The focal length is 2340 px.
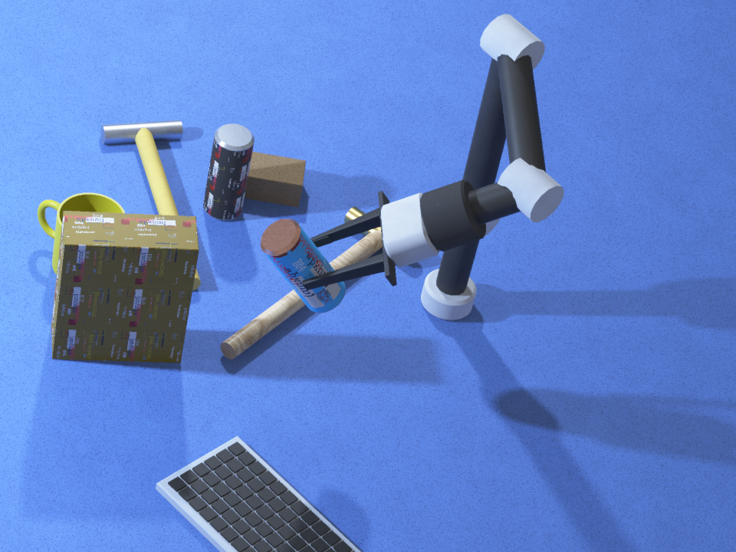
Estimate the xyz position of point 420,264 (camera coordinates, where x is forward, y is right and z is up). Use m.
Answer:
(3.161, 0.071, 0.016)

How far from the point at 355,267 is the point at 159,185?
0.484m

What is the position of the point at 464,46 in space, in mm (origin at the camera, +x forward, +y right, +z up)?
(3516, 146, 345)

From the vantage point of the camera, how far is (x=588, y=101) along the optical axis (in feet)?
11.390

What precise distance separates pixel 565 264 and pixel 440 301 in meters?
0.229

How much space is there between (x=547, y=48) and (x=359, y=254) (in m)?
0.601

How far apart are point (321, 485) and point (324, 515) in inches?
1.84

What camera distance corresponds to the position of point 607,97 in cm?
348.6

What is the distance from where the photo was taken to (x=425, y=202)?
273.2cm

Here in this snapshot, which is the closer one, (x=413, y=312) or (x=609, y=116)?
(x=413, y=312)

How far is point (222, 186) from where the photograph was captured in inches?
122.43

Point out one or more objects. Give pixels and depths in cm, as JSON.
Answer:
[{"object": "hammer", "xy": [150, 158], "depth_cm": 318.4}, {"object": "can", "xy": [300, 264], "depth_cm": 276.7}]

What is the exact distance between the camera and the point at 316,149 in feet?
10.800

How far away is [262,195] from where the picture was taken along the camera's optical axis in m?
3.188

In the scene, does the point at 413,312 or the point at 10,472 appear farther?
the point at 413,312

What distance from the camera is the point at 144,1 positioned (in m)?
3.463

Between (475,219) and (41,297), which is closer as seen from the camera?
(475,219)

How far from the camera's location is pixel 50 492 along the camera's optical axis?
2.773 meters
